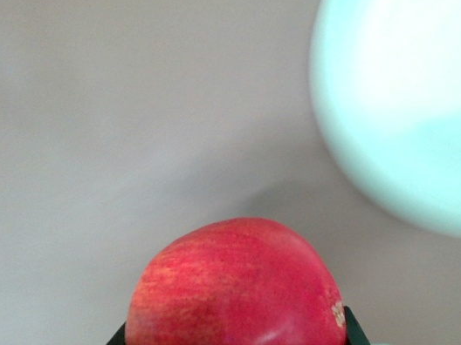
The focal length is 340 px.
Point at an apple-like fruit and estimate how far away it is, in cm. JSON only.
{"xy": [235, 314], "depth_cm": 10.3}
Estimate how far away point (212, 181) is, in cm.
28.4
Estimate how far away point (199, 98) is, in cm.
27.0
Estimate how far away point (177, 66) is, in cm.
26.8
